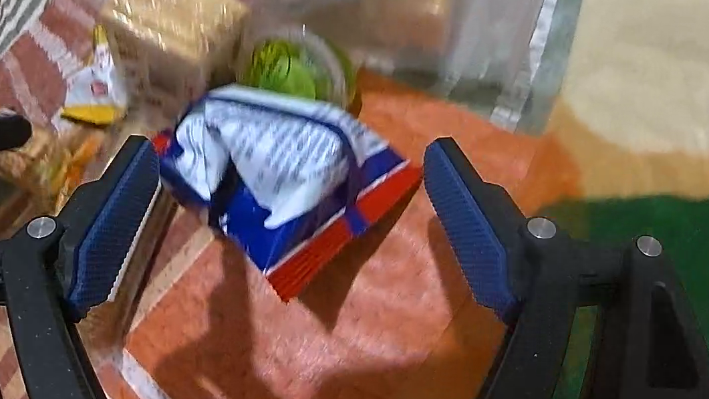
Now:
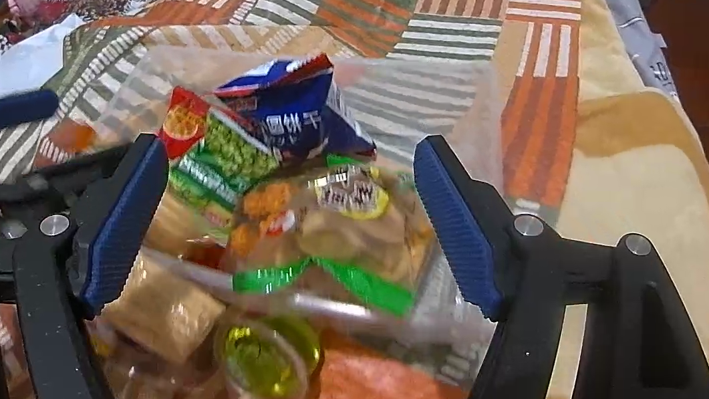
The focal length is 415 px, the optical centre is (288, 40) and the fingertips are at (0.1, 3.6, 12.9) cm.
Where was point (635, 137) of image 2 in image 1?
out of view
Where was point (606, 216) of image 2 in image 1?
out of view
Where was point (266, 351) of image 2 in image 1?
[297, 61]
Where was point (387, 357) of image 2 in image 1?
[430, 96]
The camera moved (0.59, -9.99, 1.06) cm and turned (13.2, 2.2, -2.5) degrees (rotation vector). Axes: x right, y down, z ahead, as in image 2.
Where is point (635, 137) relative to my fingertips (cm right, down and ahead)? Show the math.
Same point in image 1: out of view, so can't triangulate
Estimated depth ≈ 21.1 cm
Right of the camera ≈ 24.8 cm
Down from the camera ≈ 6.9 cm
Offset = (right, down, depth) − fingertips = (24.8, 6.9, 21.1) − (0.1, 3.6, 12.9) = (24.7, 3.3, 8.2) cm
Between the fingers? no
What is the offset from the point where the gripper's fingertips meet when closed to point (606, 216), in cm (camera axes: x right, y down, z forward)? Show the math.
Same point in image 1: out of view, so can't triangulate
Estimated depth ≈ 18.1 cm
Right of the camera ≈ 19.7 cm
Down from the camera ≈ 10.9 cm
Offset = (right, down, depth) − fingertips = (19.7, 10.9, 18.1) − (0.1, 3.6, 12.9) = (19.6, 7.3, 5.2) cm
Between the fingers? no
